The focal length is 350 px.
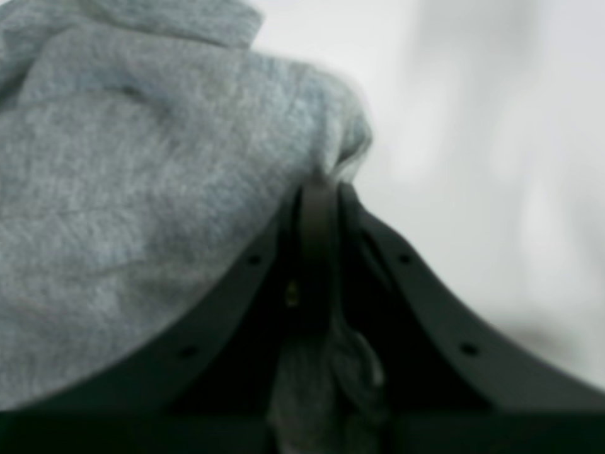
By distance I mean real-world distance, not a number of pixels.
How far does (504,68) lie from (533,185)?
4.0cm

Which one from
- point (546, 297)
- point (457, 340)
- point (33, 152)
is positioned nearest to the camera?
point (457, 340)

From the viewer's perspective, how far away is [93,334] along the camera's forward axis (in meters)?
0.114

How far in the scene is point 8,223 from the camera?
0.124 metres

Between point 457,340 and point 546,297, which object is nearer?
point 457,340

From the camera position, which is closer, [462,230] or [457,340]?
[457,340]

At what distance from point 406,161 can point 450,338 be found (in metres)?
0.063

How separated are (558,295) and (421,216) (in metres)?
0.043

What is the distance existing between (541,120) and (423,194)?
1.67 inches

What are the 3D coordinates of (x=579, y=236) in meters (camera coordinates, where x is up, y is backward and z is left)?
(-0.003, -0.092, -0.079)

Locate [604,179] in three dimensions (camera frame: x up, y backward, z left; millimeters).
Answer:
(14, -93, -87)

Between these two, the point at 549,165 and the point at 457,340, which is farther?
the point at 549,165

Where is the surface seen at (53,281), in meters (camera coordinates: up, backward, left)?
(-0.018, -0.118, 0.080)

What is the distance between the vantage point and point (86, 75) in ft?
0.420

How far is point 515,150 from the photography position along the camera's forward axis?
10.0cm

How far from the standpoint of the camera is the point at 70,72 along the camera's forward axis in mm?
128

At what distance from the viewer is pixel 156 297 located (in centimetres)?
11.4

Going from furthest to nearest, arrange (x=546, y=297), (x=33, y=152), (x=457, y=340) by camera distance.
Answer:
(x=33, y=152) → (x=546, y=297) → (x=457, y=340)

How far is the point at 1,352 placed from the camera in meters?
0.118

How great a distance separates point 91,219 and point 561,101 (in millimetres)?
154

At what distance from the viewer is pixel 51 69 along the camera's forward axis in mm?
129

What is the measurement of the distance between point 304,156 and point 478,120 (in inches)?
2.21

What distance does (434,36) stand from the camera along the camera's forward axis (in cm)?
11.3
